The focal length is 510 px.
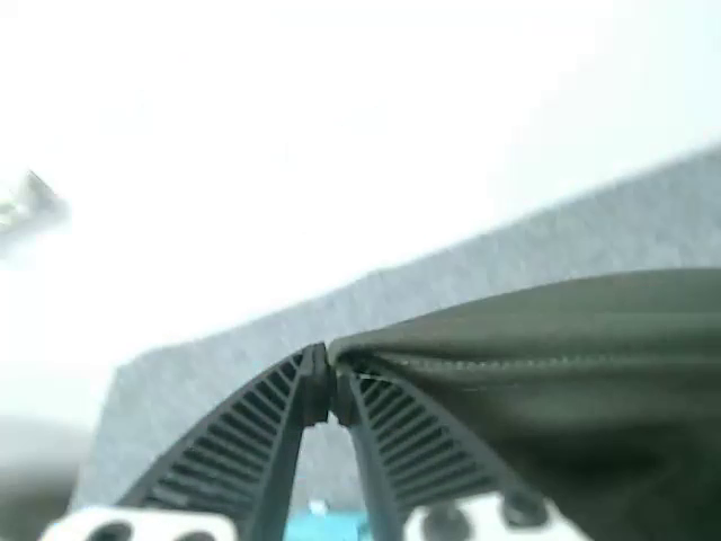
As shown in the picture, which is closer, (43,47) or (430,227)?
(43,47)

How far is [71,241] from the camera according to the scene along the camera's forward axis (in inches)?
22.55

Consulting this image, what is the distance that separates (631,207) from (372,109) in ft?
0.842

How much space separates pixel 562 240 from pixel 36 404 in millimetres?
782

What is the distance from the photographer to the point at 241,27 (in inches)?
16.76

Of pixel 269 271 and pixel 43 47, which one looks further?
pixel 269 271

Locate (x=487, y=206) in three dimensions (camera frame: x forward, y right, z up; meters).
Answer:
(0.572, 0.152, 0.066)

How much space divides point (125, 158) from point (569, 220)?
43.2 centimetres

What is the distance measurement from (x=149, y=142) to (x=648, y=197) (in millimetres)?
474

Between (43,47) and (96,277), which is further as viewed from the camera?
(96,277)

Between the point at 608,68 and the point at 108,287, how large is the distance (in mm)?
592

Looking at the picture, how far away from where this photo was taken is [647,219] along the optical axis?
0.464 meters

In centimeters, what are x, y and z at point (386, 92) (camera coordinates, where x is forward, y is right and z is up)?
(47.5, 3.4, 16.0)

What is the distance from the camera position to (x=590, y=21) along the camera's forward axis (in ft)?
1.457

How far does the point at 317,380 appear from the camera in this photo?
0.395 feet

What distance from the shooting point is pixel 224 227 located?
0.573 meters

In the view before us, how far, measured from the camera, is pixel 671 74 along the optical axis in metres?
0.474

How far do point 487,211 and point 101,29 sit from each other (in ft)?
1.345

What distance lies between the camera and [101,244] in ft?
1.898

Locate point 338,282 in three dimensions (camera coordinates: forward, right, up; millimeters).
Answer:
(595, -14, -19)

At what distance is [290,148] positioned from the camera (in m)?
0.509
